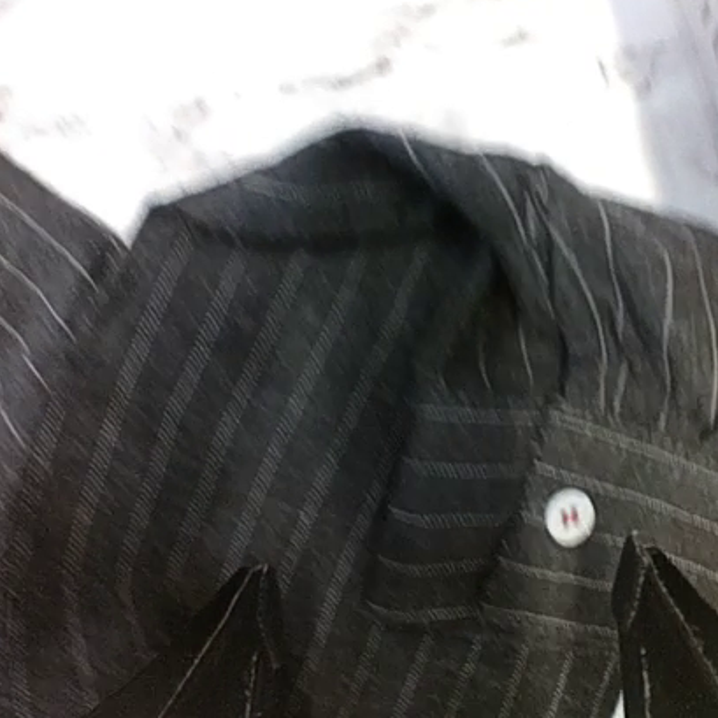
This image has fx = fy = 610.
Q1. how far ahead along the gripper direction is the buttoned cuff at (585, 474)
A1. Around 2.8 centimetres to go.

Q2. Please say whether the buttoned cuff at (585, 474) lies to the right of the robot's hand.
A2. yes

